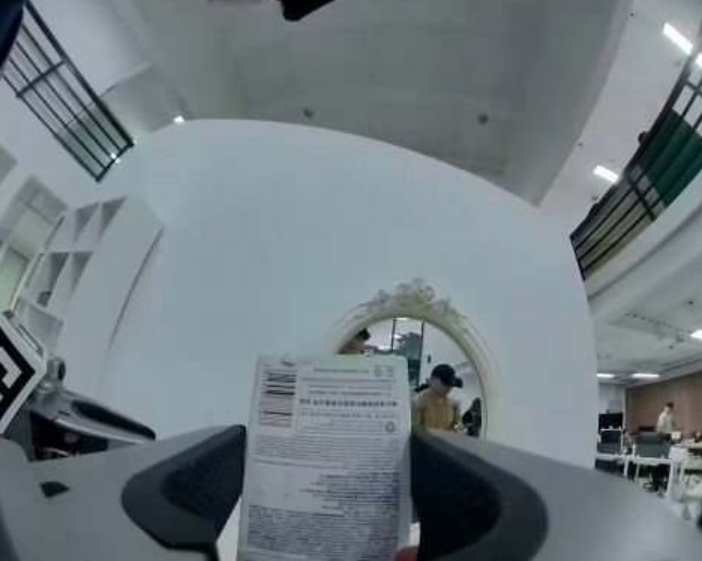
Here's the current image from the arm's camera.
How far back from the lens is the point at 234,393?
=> ~23.4 inches
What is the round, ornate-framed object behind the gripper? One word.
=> Mirror
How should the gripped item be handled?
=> Grip its sides gently, without crushing it.
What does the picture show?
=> A gripper holds a printed packet with a barcode in front of a white wall and an ornate mirror, with an office area off to the right.
